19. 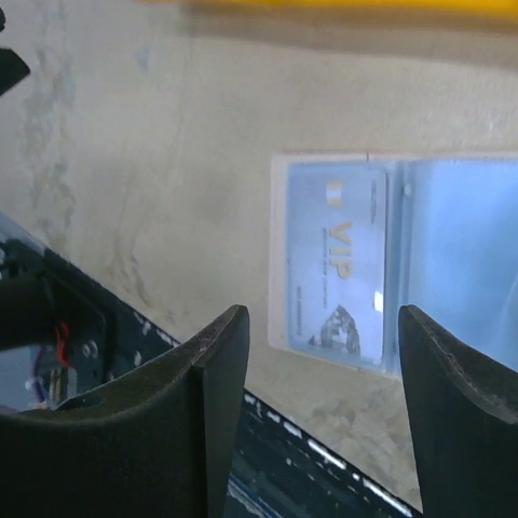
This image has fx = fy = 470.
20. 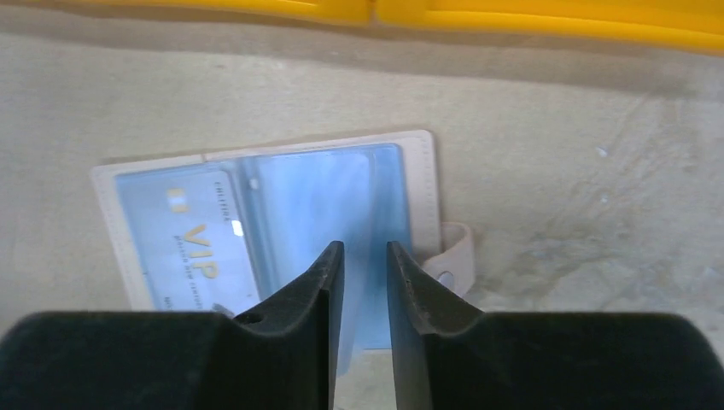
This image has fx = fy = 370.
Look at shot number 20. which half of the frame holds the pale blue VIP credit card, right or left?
left
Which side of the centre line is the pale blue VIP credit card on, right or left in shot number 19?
right
